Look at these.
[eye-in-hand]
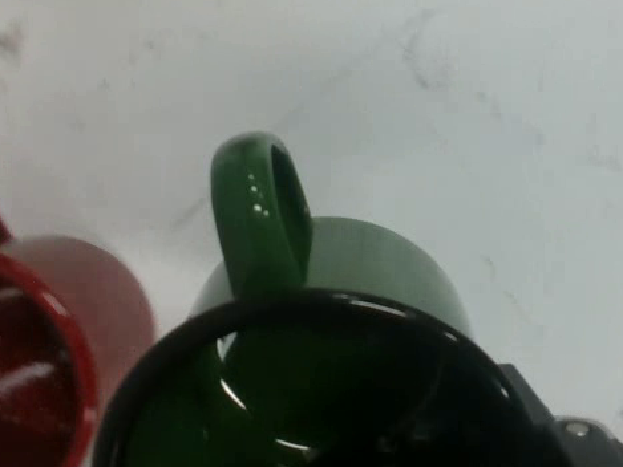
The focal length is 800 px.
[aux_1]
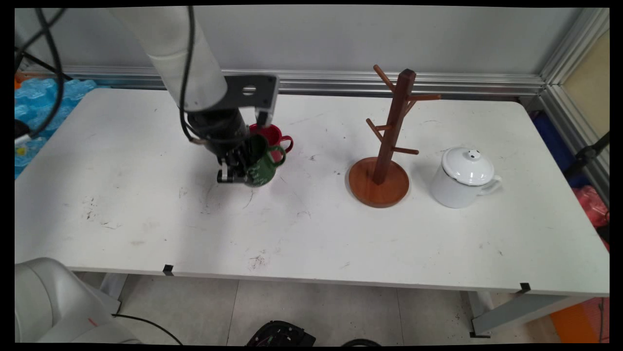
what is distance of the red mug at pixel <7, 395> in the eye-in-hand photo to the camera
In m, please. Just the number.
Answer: 0.342
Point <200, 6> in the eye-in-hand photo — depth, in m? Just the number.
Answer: 0.325
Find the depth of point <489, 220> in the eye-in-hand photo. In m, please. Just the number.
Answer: 0.323
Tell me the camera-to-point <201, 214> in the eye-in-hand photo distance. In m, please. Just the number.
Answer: 0.334
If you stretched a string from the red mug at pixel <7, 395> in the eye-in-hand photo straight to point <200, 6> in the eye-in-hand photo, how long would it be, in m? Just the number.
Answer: 0.179
